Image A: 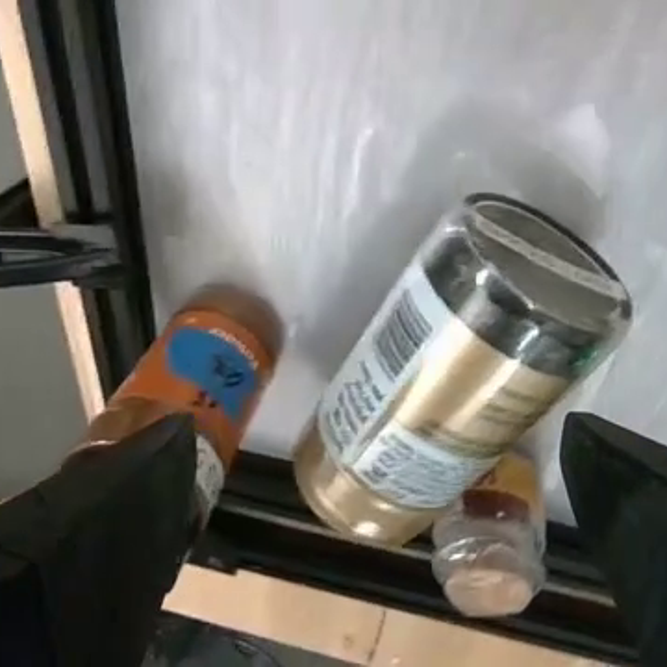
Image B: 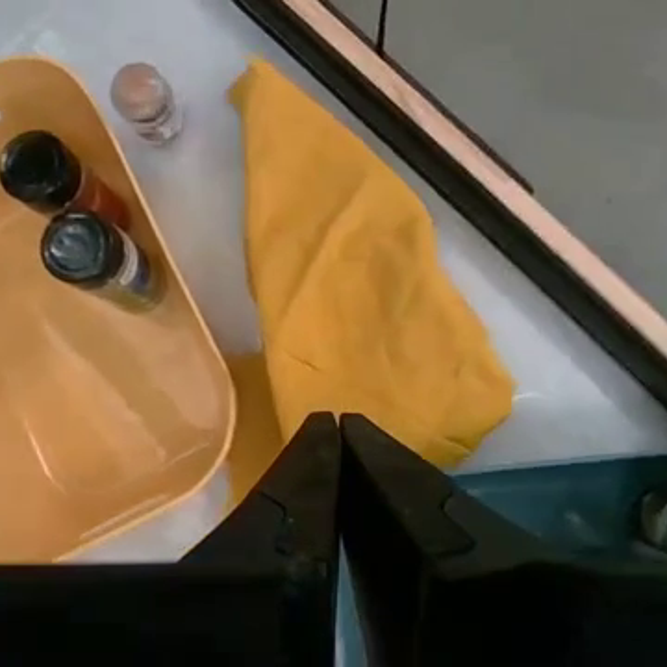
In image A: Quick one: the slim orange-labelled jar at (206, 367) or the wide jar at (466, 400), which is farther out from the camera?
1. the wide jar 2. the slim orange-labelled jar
2
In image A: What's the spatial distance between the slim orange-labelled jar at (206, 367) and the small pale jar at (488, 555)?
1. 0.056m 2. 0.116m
2
